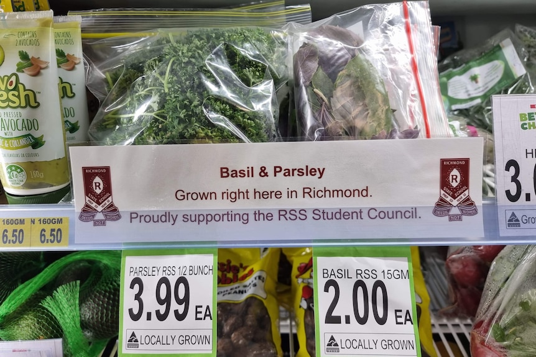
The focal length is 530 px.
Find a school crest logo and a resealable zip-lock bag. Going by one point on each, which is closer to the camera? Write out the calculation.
School crest logo: pixel (98, 196), depth: about 37.0 cm
Resealable zip-lock bag: pixel (145, 22), depth: about 43.1 cm
Compare the depths: 37.0 < 43.1
Answer: school crest logo
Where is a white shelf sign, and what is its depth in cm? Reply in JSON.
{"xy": [278, 190], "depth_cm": 36.6}
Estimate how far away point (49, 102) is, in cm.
38.2
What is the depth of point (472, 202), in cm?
36.5
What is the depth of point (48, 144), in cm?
38.4
